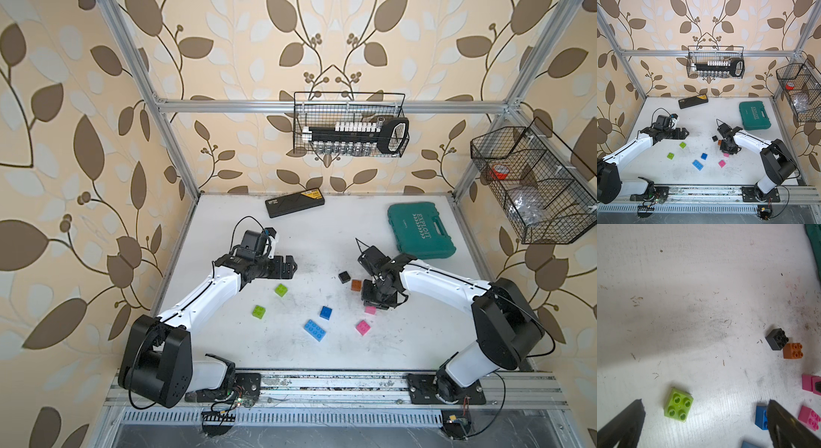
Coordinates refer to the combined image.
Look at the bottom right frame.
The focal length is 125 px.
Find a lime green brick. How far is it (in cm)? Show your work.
Pixel: (679, 405)
Opposite edges: (667, 400), (689, 409)
Size in pixels = √((689 − 667)² + (409 − 400)²) = 24 px
Physical size ≈ 3.5 cm
Distance = focal length × physical size ÷ size in pixels = 125 × 3.5 ÷ 24 = 18.2 cm
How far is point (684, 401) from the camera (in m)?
0.176
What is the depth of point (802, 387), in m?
0.289
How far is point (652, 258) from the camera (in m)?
0.202
